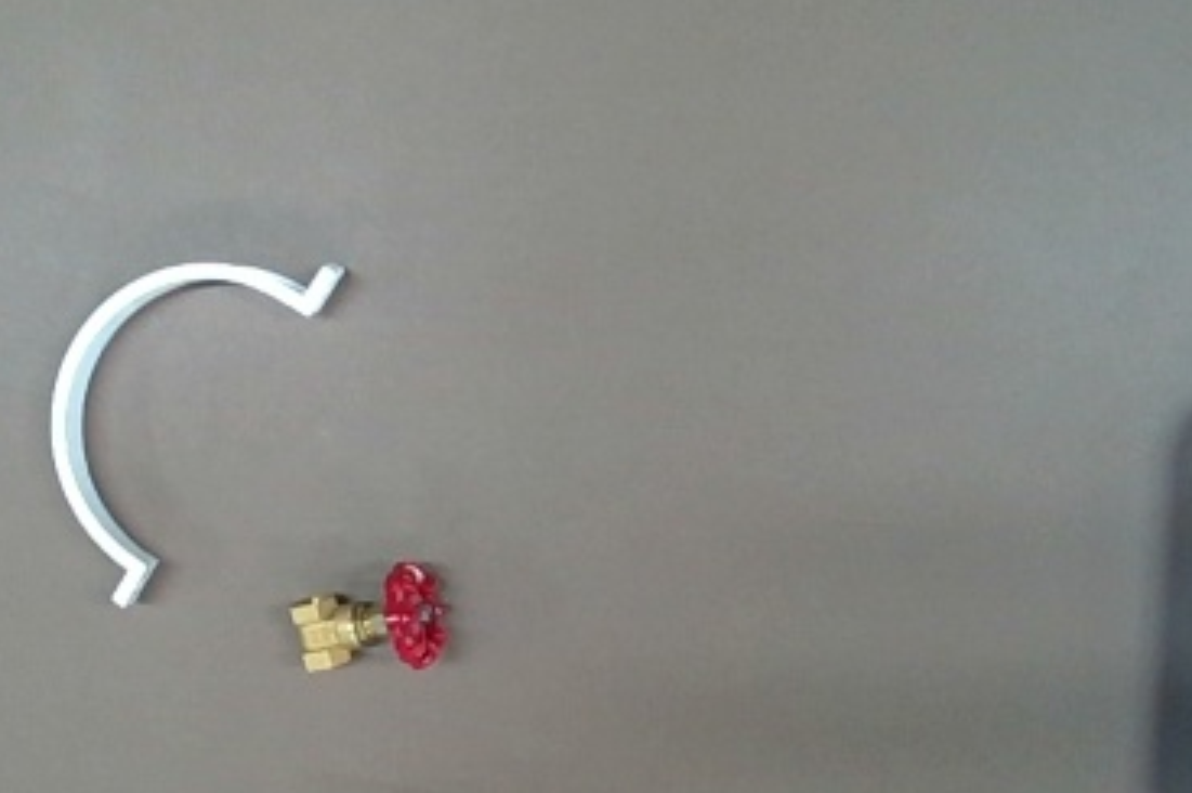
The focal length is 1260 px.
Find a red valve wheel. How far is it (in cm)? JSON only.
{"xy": [414, 612], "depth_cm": 59.8}
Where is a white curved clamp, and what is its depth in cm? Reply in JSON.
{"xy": [306, 300], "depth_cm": 60.5}
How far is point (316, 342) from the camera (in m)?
0.630
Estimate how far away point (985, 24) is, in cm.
58.6
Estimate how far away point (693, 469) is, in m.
0.623
